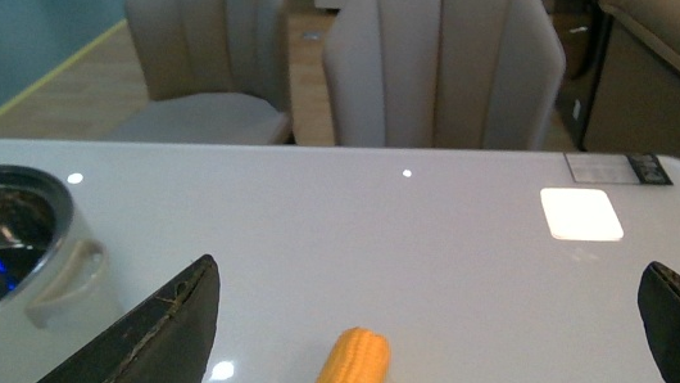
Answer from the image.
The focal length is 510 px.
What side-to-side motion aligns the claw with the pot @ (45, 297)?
Roughly 0.252 metres left.
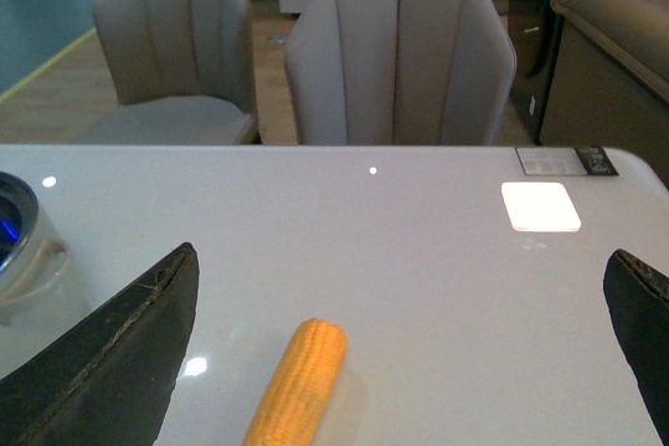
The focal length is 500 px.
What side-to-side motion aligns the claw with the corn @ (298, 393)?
Roughly 0.056 metres left.
